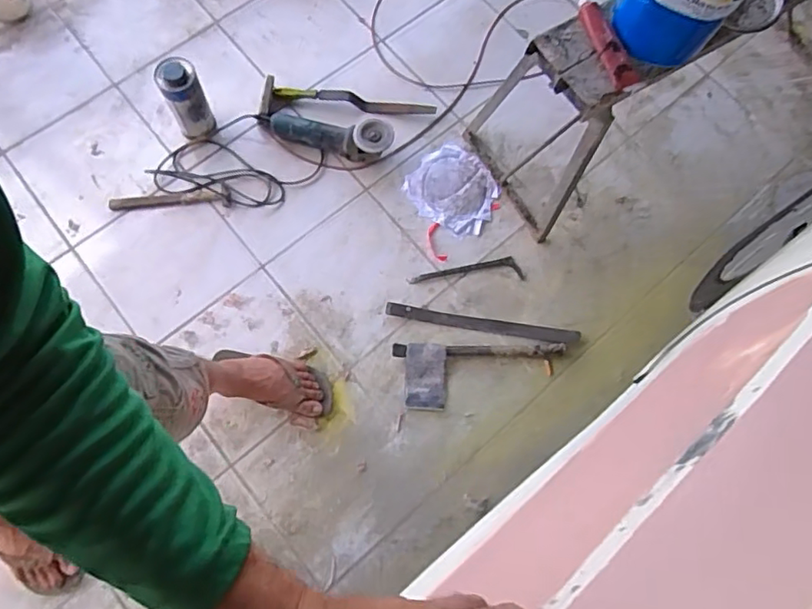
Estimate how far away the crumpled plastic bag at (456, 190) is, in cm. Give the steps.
Edge pixels: (413, 170), (490, 219)
True size ~ 21.6 cm
Size in the image = sqrt((490 - 413)**2 + (219 - 170)**2) = 91 px
Focal length ~ 590 px
Distance = focal length * true size / size in the image = 590 * 21.6 / 91 = 140.0 cm
